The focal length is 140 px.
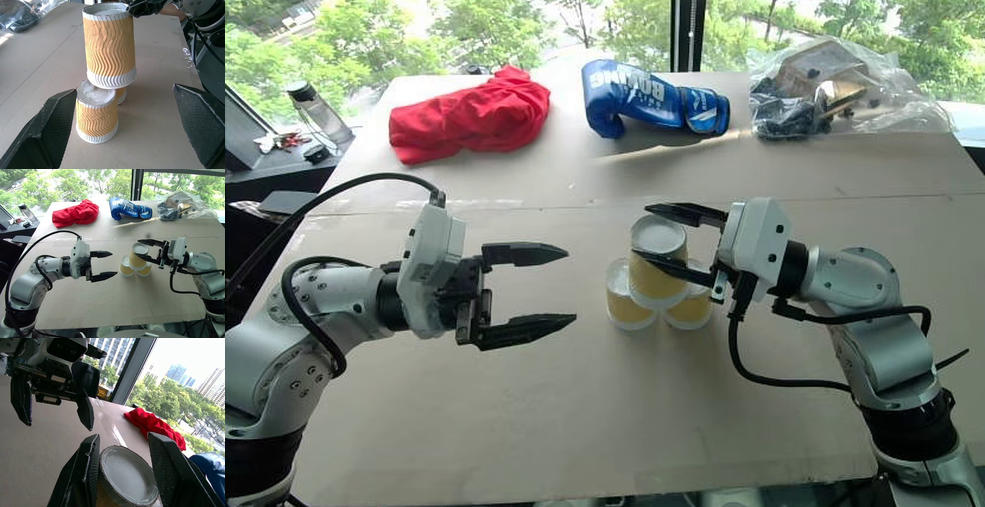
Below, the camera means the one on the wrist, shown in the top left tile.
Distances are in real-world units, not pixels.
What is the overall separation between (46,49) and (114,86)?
30.8 cm

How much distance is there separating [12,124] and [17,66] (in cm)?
16.8

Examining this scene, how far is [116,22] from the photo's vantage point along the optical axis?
0.440 ft

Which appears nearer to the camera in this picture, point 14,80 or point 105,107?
point 105,107

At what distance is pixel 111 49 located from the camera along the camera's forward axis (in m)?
0.148

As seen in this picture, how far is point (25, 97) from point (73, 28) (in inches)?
12.79

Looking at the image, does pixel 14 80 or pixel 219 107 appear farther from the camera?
pixel 14 80

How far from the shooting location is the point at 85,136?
0.686ft

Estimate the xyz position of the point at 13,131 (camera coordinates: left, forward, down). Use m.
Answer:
(0.157, 0.218, 0.073)

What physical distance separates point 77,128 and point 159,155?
0.130 metres

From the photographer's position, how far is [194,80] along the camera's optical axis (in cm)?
32.8

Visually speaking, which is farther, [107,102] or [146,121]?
[146,121]

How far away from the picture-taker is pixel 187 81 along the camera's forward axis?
0.326 meters

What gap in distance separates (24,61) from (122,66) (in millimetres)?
301

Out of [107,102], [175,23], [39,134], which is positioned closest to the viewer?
[39,134]

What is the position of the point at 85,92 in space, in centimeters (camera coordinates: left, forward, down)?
(3.4, 17.7, 1.0)

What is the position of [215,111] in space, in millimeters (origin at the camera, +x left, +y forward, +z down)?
(-46, 61, 12)

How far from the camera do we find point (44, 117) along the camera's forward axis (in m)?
0.062

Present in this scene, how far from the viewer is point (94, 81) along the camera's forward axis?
0.569 feet

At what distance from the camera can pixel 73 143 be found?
8.27 inches

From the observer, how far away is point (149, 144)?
215 mm

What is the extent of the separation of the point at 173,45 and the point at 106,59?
1.211ft

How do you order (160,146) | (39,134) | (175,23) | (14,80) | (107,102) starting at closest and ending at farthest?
(39,134) < (107,102) < (160,146) < (14,80) < (175,23)
